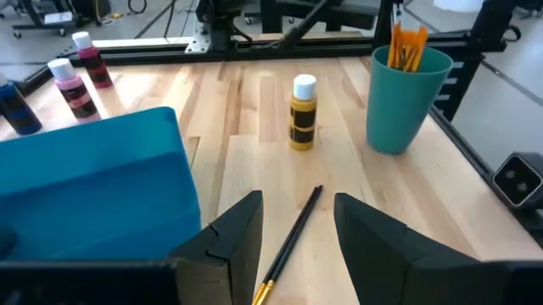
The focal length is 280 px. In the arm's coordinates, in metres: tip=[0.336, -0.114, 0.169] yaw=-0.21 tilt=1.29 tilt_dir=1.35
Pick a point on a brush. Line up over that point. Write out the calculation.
Brush: at (293, 241)
Spot straight below the gripper: below the image
Gap right in the image ≈ 0.013 m
Gap up in the image ≈ 0.091 m
Image right, in the arm's axes = (cos(yaw), sin(yaw)) = (cos(-0.21), sin(-0.21)) = (0.978, -0.208)
Image up, in the arm's axes = (-sin(yaw), cos(yaw)) = (0.208, 0.978)
Move = gap right × image right + gap up × image up = 0.013 × (0.978, -0.208) + 0.091 × (0.208, 0.978) = (0.032, 0.086) m
Goal = tip + move = (0.336, -0.114) + (0.032, 0.086) = (0.368, -0.028) m
Distance to move = √(0.032² + 0.086²) = 0.092 m
Lined up to begin with (within 0.02 m)? 0.092 ≥ 0.02, so no
